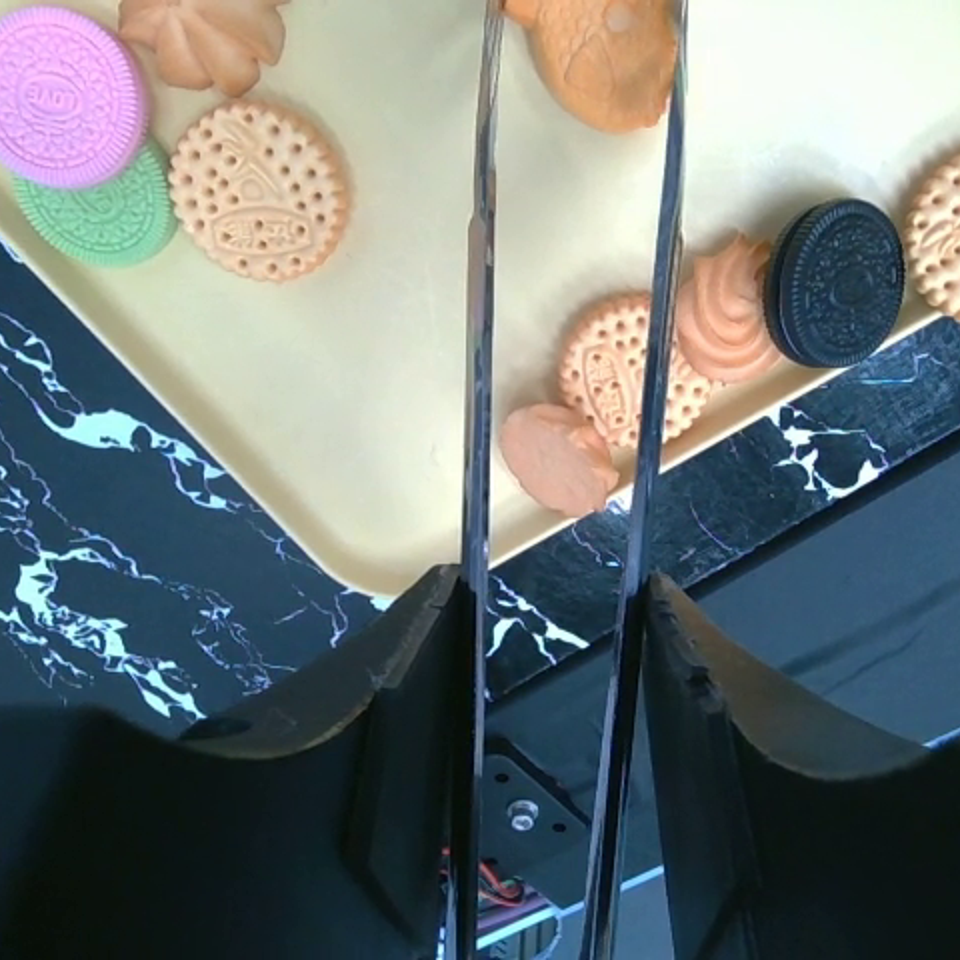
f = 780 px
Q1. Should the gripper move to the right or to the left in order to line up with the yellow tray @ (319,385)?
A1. left

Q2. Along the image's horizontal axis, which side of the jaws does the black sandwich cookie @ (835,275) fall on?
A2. right

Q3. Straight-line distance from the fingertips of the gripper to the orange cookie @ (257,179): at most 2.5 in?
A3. nope

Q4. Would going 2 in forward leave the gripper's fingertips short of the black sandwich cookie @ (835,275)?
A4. yep

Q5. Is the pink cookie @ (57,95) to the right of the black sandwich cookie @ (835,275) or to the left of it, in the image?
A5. left

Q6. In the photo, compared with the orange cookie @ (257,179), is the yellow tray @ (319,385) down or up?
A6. down

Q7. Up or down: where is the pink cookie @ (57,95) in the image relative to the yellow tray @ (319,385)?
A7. up

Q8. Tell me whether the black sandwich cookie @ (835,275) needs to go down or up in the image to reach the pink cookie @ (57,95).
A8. up

